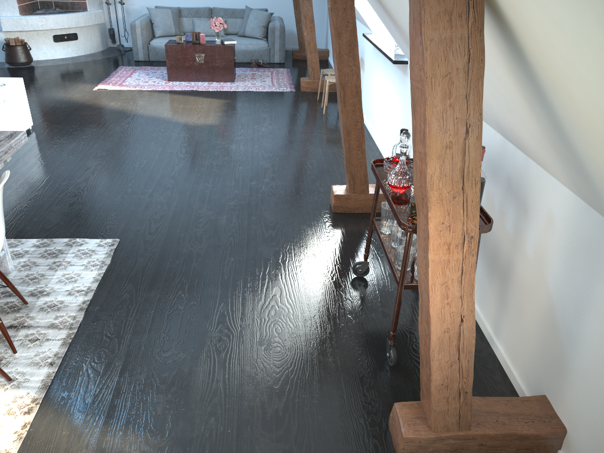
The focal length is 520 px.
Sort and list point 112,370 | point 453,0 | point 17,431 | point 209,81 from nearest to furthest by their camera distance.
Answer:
point 453,0, point 17,431, point 112,370, point 209,81

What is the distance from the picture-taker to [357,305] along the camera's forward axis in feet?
9.33

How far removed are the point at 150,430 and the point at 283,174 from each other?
2709 mm

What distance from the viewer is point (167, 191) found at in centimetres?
407

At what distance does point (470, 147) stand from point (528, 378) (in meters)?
1.31

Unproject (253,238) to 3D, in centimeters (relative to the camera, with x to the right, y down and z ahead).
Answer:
(-32, 8, 346)

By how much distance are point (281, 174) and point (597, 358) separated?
304 centimetres

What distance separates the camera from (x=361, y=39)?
5992mm

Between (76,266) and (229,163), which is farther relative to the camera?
(229,163)

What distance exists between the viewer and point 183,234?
3.48 metres

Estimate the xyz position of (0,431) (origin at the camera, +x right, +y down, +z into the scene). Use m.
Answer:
(-1.18, 0.80, 2.05)

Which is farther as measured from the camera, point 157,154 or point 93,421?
point 157,154

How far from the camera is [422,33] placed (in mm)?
1261

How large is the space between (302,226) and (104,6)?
759 centimetres

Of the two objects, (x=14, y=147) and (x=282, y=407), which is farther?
(x=14, y=147)

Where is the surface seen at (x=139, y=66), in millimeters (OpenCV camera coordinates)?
(-2509, -2473, 8077)

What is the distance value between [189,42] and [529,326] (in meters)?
6.37

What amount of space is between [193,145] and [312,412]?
11.2ft

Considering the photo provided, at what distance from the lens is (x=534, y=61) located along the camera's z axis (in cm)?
128

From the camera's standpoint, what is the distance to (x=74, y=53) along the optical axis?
28.3ft

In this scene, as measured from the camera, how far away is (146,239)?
3.41 meters

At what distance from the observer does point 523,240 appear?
227 centimetres

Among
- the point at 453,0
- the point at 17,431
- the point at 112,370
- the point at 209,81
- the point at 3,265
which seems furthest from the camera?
the point at 209,81
